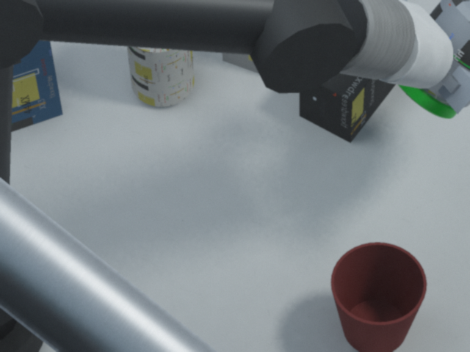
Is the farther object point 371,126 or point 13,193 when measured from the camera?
point 371,126

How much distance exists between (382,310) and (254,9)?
45.1cm

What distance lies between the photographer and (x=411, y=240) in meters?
1.857

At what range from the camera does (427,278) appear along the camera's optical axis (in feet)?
6.010

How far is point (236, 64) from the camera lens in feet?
6.505

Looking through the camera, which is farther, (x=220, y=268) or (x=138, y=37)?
(x=220, y=268)

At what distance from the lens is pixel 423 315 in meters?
1.808

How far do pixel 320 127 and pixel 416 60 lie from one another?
0.342 metres

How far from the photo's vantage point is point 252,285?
1.832 m

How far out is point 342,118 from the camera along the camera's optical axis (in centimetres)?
189.7

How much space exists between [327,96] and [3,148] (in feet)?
1.505

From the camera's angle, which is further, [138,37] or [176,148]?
[176,148]

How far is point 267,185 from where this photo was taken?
1.898 m

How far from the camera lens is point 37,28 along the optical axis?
1.392m

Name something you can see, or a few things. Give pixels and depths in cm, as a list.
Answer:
- cup (377,295): 180.9 cm

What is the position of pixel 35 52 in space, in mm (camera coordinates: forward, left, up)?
(1852, 202, 125)

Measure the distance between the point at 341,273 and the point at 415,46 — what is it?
262 mm

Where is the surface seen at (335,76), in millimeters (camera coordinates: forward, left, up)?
(1880, -104, 102)
